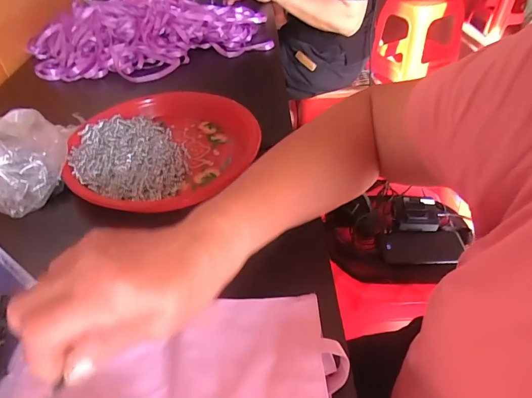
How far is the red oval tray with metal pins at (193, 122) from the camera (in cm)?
49.4
